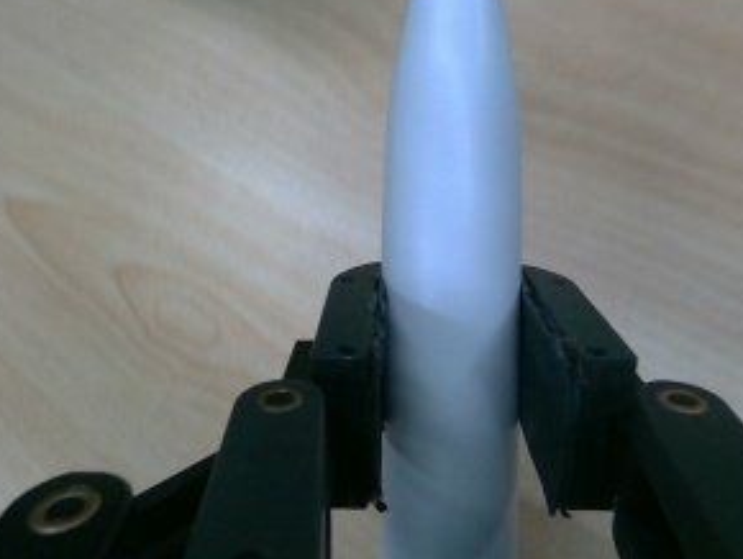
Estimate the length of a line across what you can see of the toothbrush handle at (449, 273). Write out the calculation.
Physical size ≈ 2.3 cm
Edges: (385, 273), (518, 274)
Size in pixels = sqrt((518 - 385)^2 + (274 - 273)^2) = 133 px
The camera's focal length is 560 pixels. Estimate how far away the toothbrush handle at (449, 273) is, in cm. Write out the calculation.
Distance from the camera = focal length * physical size / size in pixels = 560 * 2.3 / 133 = 9.7 cm
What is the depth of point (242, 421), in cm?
6.8
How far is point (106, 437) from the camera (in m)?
0.169
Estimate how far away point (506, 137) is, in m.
0.095
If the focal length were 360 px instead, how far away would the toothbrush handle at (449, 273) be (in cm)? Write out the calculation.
Distance from the camera = focal length * physical size / size in pixels = 360 * 2.3 / 133 = 6.2 cm
